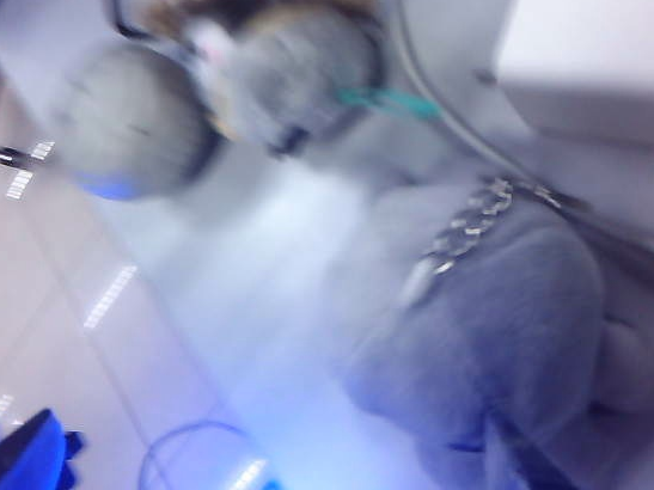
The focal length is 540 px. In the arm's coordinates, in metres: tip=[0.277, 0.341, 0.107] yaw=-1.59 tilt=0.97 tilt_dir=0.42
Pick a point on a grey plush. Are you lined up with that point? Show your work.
Grey plush: pixel (495, 369)
Going straight down, the gripper lands at: (346, 405)
Error right in the image ≈ 0.033 m
Error up in the image ≈ 0.009 m
Image right, in the arm's axes = (cos(yaw), sin(yaw)) = (cos(-1.59), sin(-1.59)) = (-0.019, -1.000)
Image up, in the arm's axes = (-sin(yaw), cos(yaw)) = (1.000, -0.019)
Move = error right × image right + error up × image up = 0.033 × (-0.019, -1.000) + 0.009 × (1.000, -0.019) = (0.008, -0.033) m
Goal = tip + move = (0.277, 0.341) + (0.008, -0.033) = (0.285, 0.308) m
Length of the move = √(0.008² + (-0.033)²) = 0.034 m
Lined up (within 0.02 m)? 0.034 ≥ 0.02, so no
